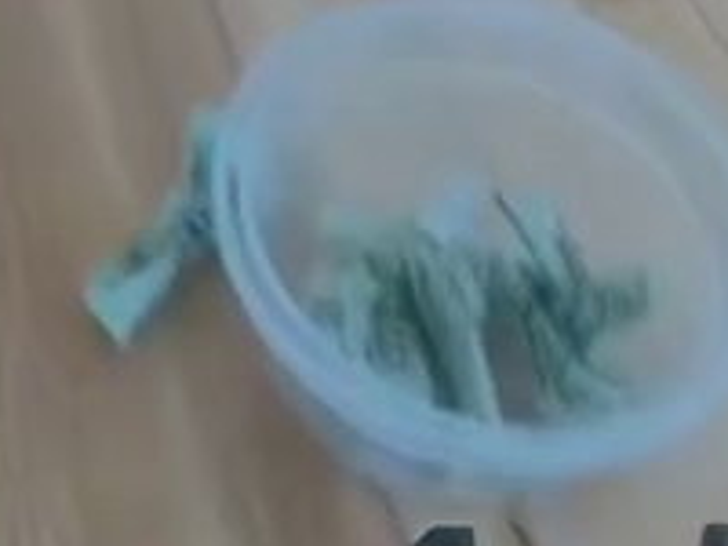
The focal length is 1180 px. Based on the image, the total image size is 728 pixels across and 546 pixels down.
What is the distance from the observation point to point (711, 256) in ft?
0.757

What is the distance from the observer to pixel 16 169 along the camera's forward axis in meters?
0.270

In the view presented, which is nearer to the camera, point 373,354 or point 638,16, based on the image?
point 373,354

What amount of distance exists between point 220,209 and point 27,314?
65 mm

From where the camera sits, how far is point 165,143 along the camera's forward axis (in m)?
0.281

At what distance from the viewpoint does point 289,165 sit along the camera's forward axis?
0.753 ft

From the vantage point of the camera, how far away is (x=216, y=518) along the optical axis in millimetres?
229

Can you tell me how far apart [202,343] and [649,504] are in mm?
101

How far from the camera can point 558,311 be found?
242mm

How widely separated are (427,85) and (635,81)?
0.143ft

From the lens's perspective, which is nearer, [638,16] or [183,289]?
[183,289]

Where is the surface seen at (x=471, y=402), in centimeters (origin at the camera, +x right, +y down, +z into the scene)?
(2.2, 2.6, 23.4)

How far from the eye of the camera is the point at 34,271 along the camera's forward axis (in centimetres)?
25.5

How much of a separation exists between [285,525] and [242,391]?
0.102 feet

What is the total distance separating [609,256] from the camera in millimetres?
255

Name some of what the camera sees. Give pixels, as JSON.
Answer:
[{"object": "small clear cup", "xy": [493, 252]}]

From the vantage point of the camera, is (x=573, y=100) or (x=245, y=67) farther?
(x=245, y=67)

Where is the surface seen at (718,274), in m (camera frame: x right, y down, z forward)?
(0.069, 0.000, 0.226)
